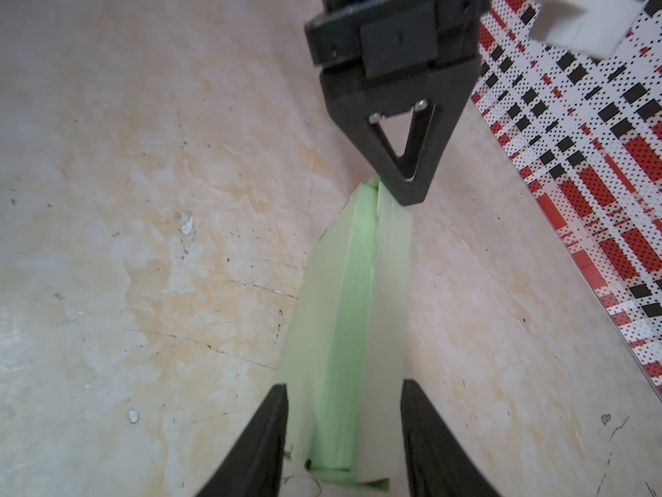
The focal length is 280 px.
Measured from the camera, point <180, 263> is 22.0 cm away.
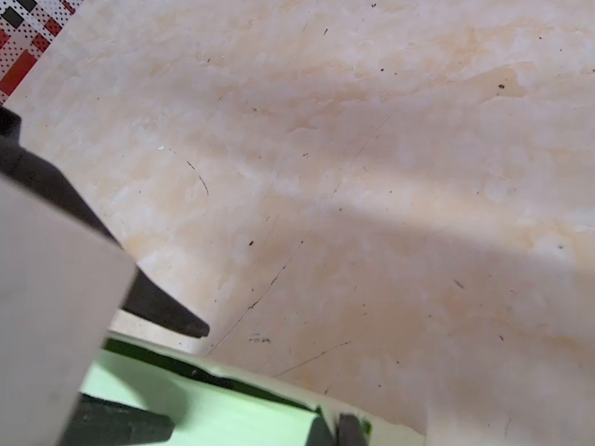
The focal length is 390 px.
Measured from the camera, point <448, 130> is 26.2 cm away.
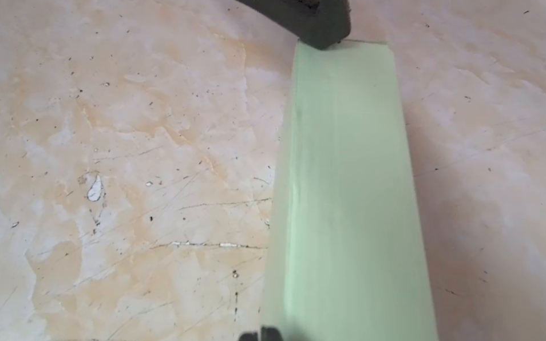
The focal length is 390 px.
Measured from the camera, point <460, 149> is 26.7 cm away.
